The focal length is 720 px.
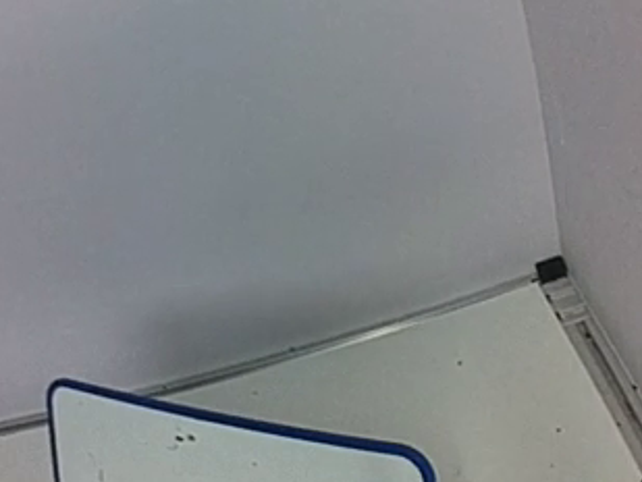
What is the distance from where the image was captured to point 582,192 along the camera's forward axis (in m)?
0.59

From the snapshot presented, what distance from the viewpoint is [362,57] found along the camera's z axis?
0.60 meters

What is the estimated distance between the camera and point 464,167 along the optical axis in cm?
66.9

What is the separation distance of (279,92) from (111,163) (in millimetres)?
170

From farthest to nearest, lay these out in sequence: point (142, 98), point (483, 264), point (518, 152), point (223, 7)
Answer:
1. point (483, 264)
2. point (518, 152)
3. point (142, 98)
4. point (223, 7)

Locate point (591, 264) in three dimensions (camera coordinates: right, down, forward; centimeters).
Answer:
(24.6, 2.4, 62.4)

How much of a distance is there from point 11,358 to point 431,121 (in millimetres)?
535

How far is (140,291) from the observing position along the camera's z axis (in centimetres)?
72.5

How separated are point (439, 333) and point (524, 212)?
5.84 inches

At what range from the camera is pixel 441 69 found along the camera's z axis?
2.004 ft

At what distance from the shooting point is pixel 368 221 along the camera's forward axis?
2.276 feet

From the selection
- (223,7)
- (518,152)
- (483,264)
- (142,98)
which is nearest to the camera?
(223,7)

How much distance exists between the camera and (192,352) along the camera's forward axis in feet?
2.54

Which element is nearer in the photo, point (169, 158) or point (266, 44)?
point (266, 44)

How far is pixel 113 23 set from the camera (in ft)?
1.85

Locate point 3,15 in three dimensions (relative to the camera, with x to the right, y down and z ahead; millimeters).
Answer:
(-274, -189, 552)

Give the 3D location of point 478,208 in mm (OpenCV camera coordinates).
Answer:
(156, -31, 695)

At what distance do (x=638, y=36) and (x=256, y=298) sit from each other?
471 mm

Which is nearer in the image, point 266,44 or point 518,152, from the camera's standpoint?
point 266,44

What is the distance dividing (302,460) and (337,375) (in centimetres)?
31.1

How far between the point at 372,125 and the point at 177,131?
176 millimetres

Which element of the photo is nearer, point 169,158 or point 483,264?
point 169,158

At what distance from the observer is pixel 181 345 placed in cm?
76.9
